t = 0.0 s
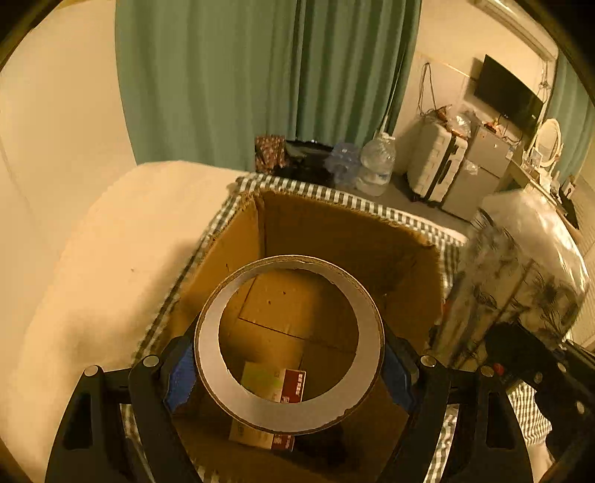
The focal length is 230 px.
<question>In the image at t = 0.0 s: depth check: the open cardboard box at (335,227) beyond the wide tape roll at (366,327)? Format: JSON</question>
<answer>{"estimate": true}</answer>
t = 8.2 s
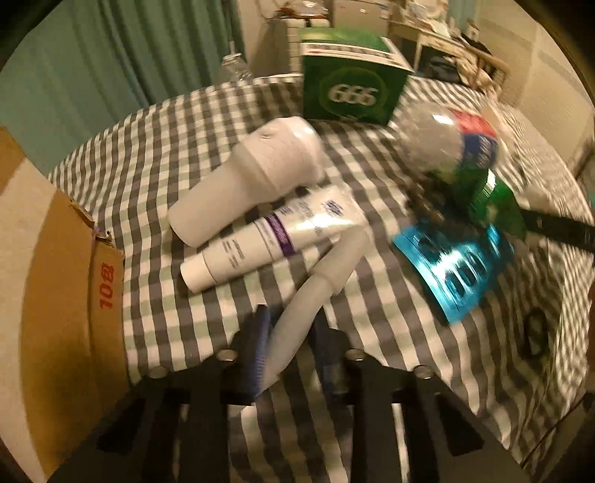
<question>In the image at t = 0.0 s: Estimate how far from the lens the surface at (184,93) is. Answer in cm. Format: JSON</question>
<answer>{"estimate_cm": 59}</answer>
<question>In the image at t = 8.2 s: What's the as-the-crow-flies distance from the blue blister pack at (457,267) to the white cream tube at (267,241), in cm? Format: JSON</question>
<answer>{"estimate_cm": 12}</answer>
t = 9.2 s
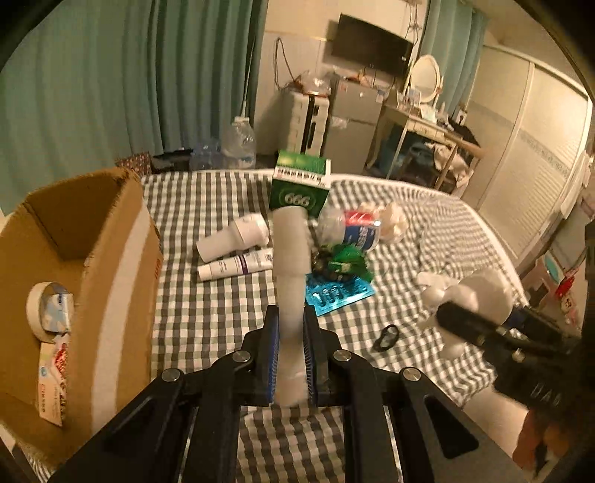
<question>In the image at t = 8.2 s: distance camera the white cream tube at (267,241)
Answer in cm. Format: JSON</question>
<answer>{"estimate_cm": 12}</answer>
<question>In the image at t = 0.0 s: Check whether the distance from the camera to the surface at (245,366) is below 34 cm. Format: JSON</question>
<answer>{"estimate": true}</answer>
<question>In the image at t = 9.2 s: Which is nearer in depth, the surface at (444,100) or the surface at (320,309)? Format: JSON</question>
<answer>{"estimate": "surface at (320,309)"}</answer>
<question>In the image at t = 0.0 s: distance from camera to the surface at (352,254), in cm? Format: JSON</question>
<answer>{"estimate_cm": 27}</answer>
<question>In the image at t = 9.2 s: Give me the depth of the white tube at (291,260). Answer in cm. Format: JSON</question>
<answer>{"estimate_cm": 11}</answer>
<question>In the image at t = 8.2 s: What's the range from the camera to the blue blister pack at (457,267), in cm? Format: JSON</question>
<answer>{"estimate_cm": 12}</answer>
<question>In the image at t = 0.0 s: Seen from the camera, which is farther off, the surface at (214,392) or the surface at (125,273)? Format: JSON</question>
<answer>{"estimate": "surface at (125,273)"}</answer>
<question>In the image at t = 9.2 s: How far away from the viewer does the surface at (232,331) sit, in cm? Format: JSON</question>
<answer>{"estimate_cm": 24}</answer>
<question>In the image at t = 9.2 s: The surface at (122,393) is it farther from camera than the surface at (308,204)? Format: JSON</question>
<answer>{"estimate": false}</answer>
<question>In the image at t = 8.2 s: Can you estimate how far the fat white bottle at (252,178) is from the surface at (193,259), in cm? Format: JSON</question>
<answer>{"estimate_cm": 6}</answer>
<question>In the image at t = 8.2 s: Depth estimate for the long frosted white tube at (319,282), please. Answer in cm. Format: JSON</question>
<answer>{"estimate_cm": 11}</answer>
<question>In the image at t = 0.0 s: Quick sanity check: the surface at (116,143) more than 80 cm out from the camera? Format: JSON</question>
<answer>{"estimate": false}</answer>
